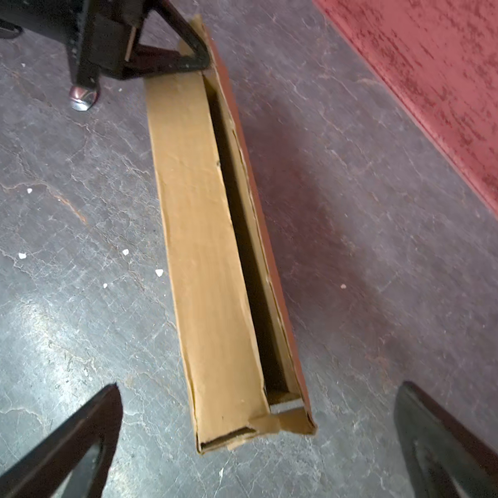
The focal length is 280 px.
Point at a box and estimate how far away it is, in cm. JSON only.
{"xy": [246, 388], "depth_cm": 18.0}
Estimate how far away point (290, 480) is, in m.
0.308
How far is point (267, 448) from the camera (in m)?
0.313
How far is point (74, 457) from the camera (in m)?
0.073
